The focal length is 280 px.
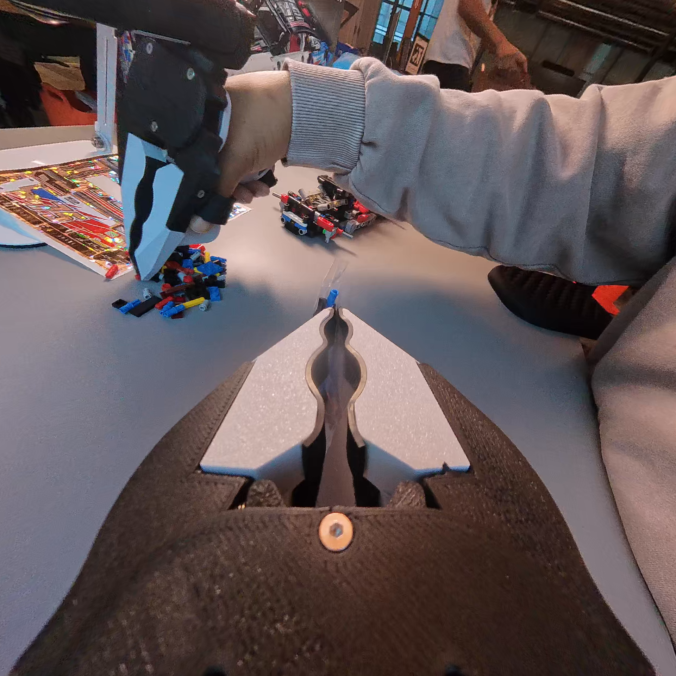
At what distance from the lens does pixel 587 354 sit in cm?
36.0

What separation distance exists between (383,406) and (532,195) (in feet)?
0.969

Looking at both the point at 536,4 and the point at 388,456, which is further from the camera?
the point at 536,4

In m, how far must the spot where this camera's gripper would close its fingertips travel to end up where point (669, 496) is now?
0.259

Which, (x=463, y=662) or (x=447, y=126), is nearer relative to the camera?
(x=463, y=662)

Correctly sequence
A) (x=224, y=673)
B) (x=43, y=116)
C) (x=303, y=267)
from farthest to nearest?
1. (x=43, y=116)
2. (x=303, y=267)
3. (x=224, y=673)

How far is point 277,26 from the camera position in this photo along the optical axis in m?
0.479

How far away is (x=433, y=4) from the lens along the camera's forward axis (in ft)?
15.652

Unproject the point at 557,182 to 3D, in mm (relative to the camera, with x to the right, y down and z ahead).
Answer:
(199, -141, 257)

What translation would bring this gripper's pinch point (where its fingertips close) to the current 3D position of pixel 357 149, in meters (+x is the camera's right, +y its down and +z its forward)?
(0.017, -0.147, 0.090)

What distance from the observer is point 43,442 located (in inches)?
5.92

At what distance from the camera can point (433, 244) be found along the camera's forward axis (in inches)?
18.29

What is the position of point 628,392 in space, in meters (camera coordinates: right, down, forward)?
(0.259, 0.049, 0.252)

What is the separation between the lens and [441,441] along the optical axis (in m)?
0.071

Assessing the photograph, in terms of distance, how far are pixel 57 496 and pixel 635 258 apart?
485 mm

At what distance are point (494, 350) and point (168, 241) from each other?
328 mm

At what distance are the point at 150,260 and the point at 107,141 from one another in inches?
9.79

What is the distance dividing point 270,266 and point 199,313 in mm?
100

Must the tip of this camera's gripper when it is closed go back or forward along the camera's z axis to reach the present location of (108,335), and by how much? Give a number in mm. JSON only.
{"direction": "forward", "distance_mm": 49}

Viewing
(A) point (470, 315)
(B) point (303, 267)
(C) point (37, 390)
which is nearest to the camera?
(C) point (37, 390)

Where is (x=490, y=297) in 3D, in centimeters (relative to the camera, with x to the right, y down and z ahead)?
(21.2, -5.6, 39.3)

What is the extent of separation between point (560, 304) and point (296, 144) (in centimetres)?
38.4

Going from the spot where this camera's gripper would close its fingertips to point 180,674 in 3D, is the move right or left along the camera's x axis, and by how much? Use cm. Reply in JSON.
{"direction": "left", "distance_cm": 2.0}

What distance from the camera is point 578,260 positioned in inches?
11.66

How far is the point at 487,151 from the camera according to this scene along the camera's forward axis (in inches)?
9.76

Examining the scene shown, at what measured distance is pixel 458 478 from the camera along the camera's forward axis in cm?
6.3

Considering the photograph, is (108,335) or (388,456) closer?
(388,456)
